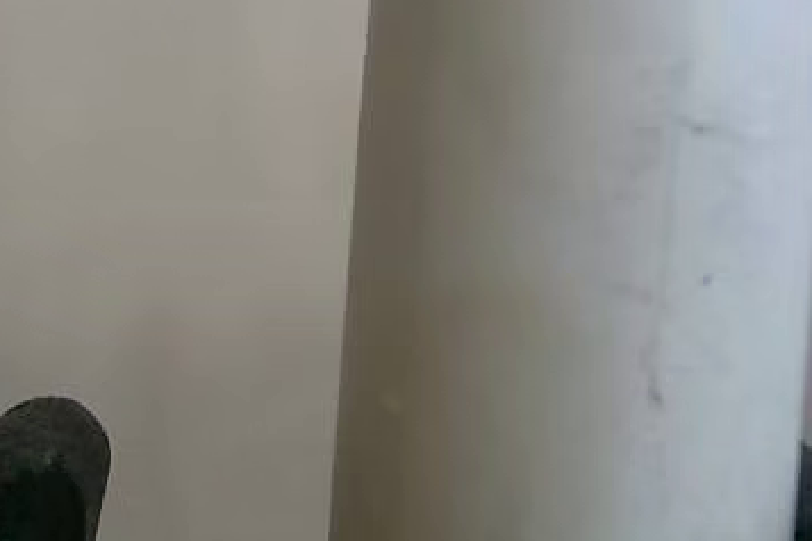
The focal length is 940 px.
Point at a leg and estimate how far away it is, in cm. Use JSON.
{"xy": [574, 335], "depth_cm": 6.0}
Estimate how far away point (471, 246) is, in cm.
6.3
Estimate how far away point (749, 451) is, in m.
0.063
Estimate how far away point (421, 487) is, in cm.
6.3
